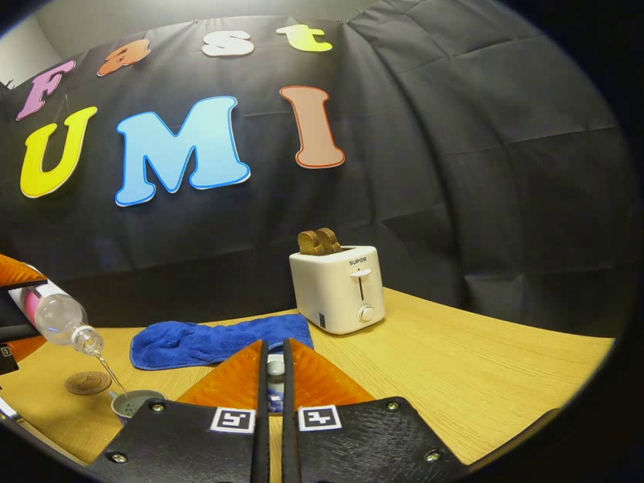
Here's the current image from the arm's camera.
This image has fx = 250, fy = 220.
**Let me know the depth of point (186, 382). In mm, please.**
281

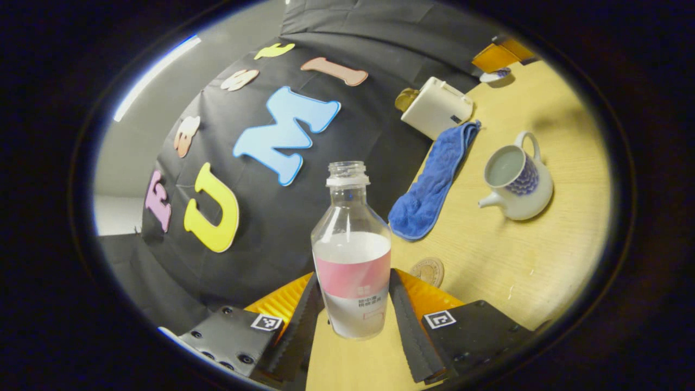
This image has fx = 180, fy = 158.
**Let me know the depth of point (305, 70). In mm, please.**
466

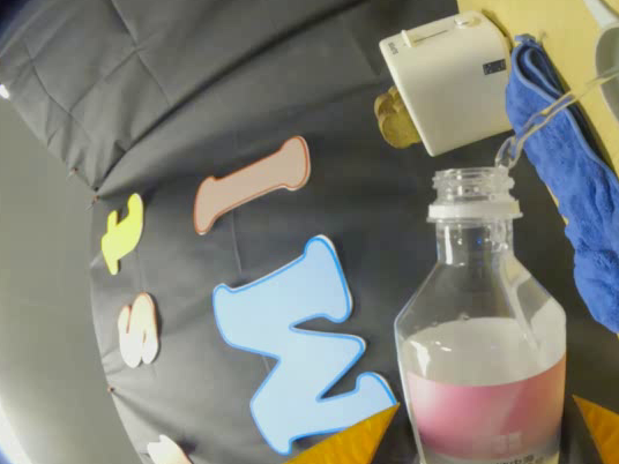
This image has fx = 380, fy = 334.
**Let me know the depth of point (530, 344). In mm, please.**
89

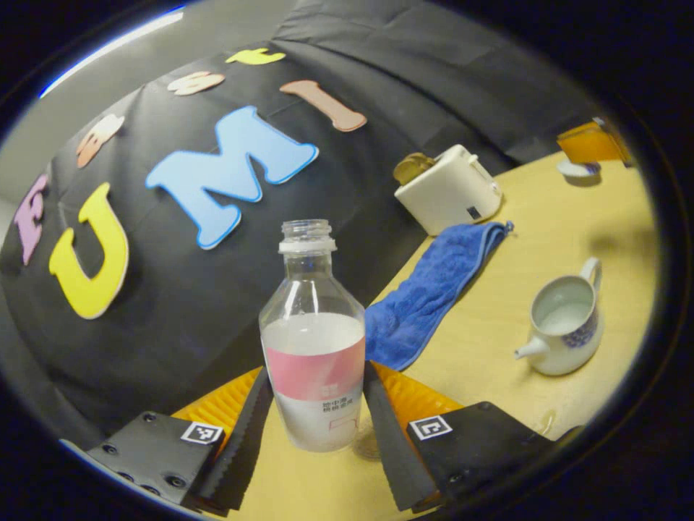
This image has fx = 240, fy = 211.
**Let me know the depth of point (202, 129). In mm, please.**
393

